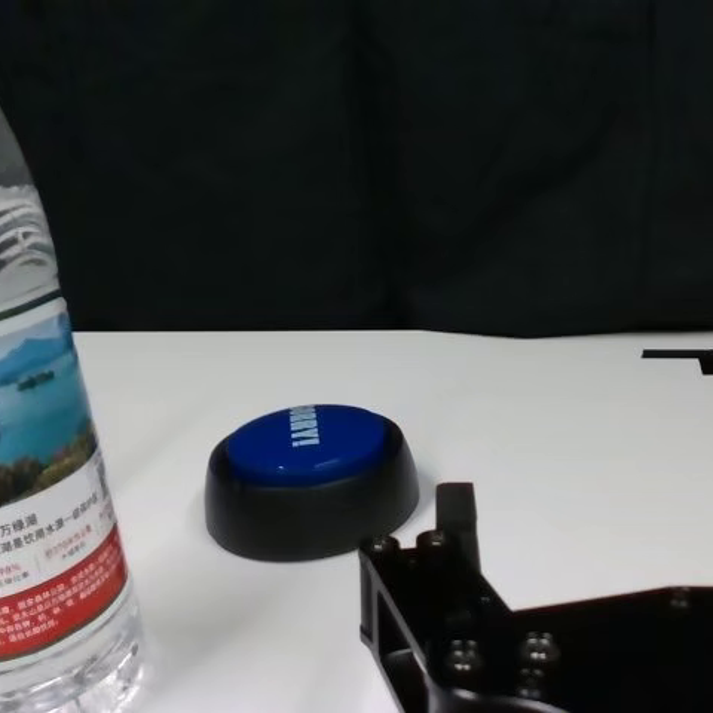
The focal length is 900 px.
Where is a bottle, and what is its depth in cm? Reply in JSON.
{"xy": [40, 609], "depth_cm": 23.7}
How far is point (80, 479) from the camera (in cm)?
24.1
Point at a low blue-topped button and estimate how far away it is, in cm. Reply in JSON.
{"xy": [297, 446], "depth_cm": 34.9}
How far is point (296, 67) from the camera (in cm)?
55.4
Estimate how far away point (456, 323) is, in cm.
59.0
